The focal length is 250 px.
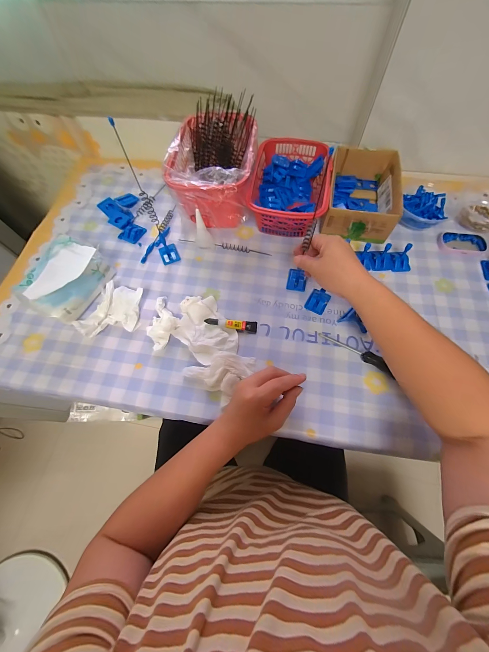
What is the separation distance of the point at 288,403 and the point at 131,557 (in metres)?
0.25

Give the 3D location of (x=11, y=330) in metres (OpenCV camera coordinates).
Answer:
(-0.411, 0.007, 0.437)

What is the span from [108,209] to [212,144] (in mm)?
260

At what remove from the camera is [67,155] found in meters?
0.66

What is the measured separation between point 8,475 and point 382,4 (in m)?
1.79

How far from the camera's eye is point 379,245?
48.6 cm

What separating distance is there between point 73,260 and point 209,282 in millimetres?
232

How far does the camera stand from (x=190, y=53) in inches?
20.24

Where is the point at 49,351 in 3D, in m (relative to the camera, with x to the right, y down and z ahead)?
(-0.330, 0.043, 0.420)

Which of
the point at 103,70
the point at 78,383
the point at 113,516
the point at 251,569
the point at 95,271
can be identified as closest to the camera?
the point at 251,569

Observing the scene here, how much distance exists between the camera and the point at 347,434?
0.35 m

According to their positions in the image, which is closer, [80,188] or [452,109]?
[452,109]

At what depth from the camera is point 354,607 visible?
19.9 centimetres

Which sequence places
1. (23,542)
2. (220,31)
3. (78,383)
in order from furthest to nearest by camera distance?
(23,542) > (220,31) > (78,383)

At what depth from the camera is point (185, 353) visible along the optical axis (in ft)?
1.35

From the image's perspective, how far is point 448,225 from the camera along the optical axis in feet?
1.64

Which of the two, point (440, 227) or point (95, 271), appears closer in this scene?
point (95, 271)

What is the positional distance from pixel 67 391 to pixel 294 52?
77.1 cm

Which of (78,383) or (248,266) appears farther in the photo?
(248,266)

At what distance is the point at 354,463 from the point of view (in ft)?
3.38

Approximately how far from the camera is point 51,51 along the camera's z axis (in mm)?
549

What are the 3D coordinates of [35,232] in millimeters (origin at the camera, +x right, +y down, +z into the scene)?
(-445, -199, 528)

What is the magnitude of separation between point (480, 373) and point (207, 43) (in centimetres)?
73.4
